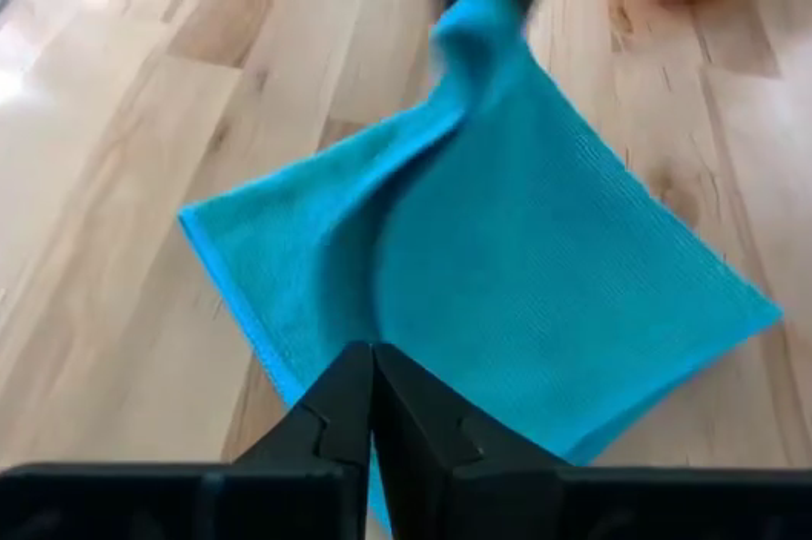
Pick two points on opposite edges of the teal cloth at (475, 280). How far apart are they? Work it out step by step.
Actual size: about 14.2 cm
Endpoints: (362, 132), (602, 447)
Size in the image = sqrt((602 - 362)^2 + (447 - 132)^2) = 396 px
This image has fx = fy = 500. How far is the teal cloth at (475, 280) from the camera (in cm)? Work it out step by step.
Distance from the camera = focal length * actual size / size in the image = 500 * 14.2 / 396 = 17.9 cm
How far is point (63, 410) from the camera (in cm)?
14.8
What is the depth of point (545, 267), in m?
0.179
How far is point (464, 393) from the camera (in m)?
0.158
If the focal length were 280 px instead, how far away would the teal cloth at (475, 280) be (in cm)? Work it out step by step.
Distance from the camera = focal length * actual size / size in the image = 280 * 14.2 / 396 = 10.0 cm
